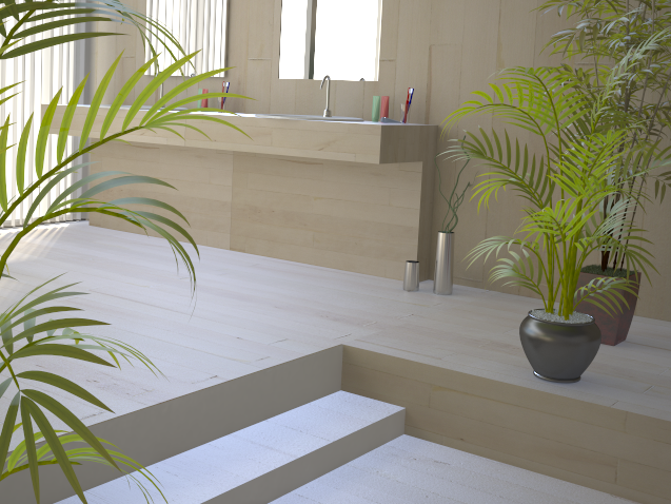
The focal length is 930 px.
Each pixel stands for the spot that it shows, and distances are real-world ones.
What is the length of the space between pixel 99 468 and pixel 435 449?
1181 mm

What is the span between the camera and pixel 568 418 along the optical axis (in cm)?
295

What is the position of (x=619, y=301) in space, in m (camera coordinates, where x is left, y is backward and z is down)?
(-1.05, -3.55, 0.18)

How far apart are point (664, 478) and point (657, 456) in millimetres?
64

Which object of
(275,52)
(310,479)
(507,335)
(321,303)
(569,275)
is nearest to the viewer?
(310,479)

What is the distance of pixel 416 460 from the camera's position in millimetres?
3074

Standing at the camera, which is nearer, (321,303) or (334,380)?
(334,380)

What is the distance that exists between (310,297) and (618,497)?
167 centimetres

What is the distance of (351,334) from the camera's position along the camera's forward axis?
3.55 meters

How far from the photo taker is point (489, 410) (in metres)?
3.11

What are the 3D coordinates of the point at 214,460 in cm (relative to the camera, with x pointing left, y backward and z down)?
(35, -272, 60)

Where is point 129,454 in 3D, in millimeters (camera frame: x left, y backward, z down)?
(568, -2575, 556)

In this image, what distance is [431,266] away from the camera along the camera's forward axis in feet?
15.5

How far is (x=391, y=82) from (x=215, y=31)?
1.22 metres

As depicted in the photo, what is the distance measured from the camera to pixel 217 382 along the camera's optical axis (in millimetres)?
2880

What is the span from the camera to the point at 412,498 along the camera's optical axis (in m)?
2.78

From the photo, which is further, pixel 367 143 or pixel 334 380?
pixel 367 143

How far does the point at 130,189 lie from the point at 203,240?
2.22ft

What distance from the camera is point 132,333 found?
338cm

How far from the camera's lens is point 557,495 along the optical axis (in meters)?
2.88

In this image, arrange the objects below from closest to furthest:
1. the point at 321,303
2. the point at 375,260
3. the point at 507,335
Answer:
the point at 507,335
the point at 321,303
the point at 375,260

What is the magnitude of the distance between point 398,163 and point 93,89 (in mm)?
2350

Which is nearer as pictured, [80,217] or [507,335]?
[507,335]
